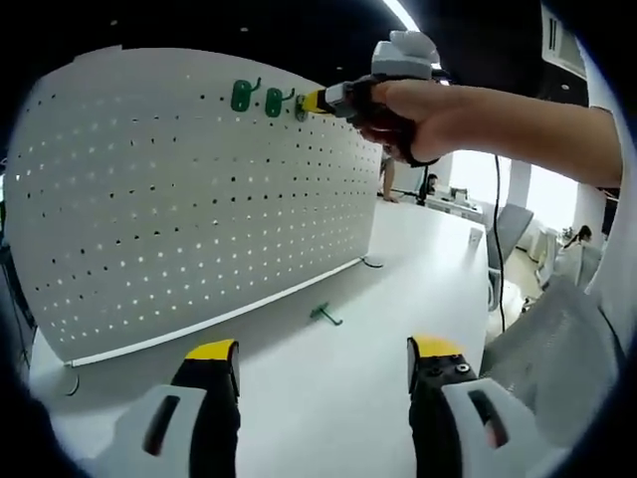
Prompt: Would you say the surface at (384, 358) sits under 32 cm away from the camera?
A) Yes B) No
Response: A

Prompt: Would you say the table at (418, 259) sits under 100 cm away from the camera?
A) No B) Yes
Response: B

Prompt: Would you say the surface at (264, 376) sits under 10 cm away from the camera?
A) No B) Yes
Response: A

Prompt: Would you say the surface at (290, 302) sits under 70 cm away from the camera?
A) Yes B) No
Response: A

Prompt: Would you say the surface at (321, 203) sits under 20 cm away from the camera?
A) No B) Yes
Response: A

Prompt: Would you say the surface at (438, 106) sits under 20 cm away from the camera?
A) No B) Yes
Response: B

